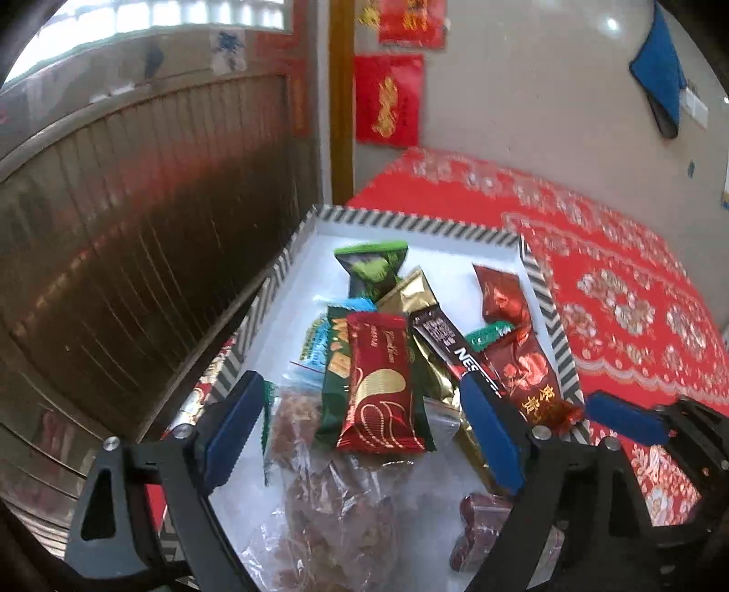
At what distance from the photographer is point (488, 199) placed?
1.343ft

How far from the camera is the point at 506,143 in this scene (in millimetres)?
541

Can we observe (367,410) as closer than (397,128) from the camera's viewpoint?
Yes

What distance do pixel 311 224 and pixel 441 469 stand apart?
23.6 centimetres

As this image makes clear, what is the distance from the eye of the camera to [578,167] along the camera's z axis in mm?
488

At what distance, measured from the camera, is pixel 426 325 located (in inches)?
6.56

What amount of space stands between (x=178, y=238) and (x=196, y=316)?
139 mm

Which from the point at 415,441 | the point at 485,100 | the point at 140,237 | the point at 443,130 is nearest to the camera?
the point at 415,441

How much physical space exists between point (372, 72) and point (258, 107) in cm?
34.1

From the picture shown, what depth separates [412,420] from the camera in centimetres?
10.9

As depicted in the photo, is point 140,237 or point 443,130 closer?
point 140,237

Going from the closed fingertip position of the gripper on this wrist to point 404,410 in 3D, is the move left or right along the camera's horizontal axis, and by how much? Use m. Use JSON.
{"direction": "right", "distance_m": 0.019}

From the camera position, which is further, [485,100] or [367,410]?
[485,100]

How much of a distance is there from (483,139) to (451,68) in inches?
7.76

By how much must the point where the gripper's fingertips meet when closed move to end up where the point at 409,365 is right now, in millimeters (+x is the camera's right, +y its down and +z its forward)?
(25, -2, 5)

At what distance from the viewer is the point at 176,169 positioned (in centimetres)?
29.1

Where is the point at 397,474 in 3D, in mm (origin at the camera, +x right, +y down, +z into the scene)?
(15, 73, 100)

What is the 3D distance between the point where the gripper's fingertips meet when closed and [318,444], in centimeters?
4.0

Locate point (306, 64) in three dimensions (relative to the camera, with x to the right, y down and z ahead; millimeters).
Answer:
(-118, -515, 443)

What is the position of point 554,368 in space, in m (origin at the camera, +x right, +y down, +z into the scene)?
(0.144, 0.051, 0.168)

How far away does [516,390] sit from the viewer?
0.139m

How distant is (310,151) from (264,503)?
0.675 meters

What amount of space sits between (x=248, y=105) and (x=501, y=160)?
58.4 cm

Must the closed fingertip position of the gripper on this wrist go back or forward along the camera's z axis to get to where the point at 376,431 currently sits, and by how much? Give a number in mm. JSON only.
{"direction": "back", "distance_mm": 29}

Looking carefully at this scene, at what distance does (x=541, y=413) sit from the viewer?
0.127 metres

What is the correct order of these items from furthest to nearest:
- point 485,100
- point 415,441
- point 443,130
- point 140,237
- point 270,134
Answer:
point 443,130
point 485,100
point 270,134
point 140,237
point 415,441

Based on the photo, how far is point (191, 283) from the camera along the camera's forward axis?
0.384 m
